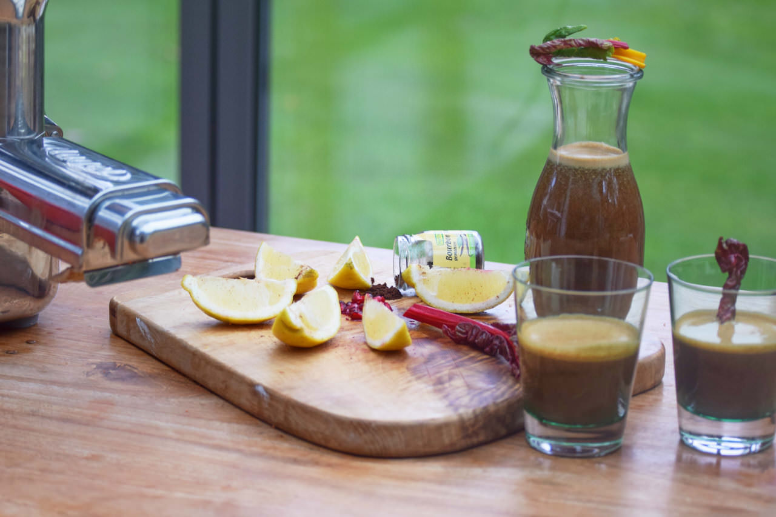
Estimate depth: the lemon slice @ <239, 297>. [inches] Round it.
The depth is 31 inches.

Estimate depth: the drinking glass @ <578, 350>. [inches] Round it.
The depth is 25 inches.

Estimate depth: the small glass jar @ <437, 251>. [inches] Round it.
The depth is 34 inches.

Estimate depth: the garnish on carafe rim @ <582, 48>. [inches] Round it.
The depth is 28 inches.

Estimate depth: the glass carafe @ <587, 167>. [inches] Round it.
The depth is 29 inches.

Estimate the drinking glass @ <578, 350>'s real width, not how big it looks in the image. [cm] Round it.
Maybe 6 centimetres.

